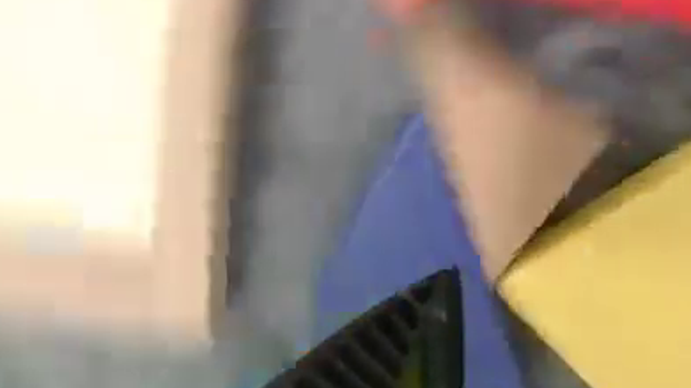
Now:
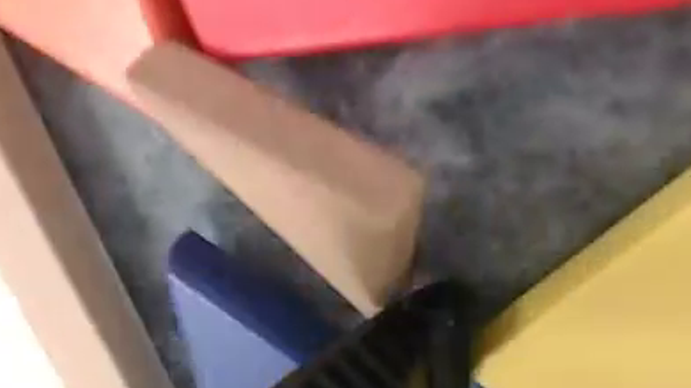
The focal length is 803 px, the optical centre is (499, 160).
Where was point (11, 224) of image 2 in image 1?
[201, 56]
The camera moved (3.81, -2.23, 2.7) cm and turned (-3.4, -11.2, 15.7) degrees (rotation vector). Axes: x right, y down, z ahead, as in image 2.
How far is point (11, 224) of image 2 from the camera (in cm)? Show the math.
In image 1: (201, 56)
Lens distortion: small
Without the rotation = (201, 56) rotated by (3.4, 11.2, -15.7) degrees = (344, 75)
Disparity in x = 344 - 11 = 333 px
Pixels from centre = 344 - 499 = -155 px
Depth = (focal length * move right - pixels from centre * move ahead) / disparity = (803 * 3.81 - (-155) * 2.7) / 333 = (3059.43 - (-418.5)) / 333 = 3477.93 / 333 = 10.4 cm
